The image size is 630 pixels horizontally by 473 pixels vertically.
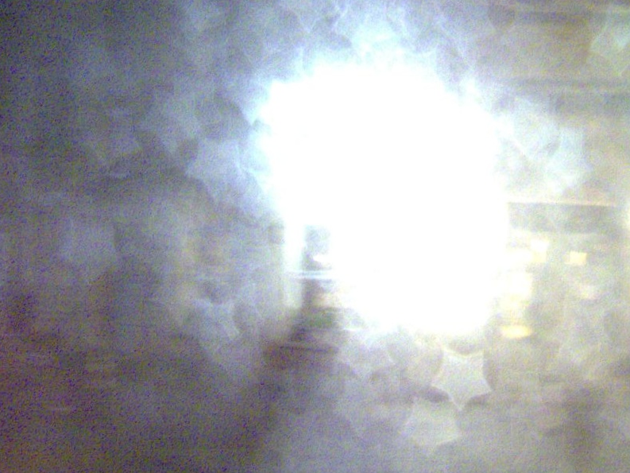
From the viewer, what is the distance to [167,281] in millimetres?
16623

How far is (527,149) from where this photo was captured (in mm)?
11643

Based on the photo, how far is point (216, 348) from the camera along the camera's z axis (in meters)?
15.1

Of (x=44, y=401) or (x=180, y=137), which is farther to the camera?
(x=180, y=137)

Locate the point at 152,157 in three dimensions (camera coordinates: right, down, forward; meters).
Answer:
(-3.45, -1.61, 17.28)

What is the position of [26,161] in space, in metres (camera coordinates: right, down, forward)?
(-7.85, -1.94, 22.31)

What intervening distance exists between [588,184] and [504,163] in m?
1.37

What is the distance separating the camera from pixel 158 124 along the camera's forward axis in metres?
17.2

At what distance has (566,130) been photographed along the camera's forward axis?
11576 millimetres

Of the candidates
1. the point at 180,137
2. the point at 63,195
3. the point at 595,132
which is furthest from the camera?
the point at 63,195

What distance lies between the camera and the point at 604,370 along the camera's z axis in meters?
11.7

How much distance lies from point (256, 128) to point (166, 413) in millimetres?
5958

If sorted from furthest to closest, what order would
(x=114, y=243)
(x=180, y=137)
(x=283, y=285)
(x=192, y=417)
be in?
(x=114, y=243) > (x=180, y=137) > (x=283, y=285) > (x=192, y=417)

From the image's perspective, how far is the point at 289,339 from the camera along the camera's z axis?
13.6 meters

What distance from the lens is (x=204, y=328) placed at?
1565 centimetres

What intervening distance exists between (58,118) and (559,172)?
46.1ft

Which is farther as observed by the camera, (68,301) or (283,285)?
(68,301)

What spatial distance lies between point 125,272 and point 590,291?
11.3m

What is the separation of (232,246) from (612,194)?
690cm

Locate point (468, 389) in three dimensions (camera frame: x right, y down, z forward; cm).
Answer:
(228, 217, 1143)

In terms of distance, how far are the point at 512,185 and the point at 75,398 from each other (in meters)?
7.22

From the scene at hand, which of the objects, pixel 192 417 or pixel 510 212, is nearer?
pixel 192 417

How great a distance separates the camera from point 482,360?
11459 millimetres
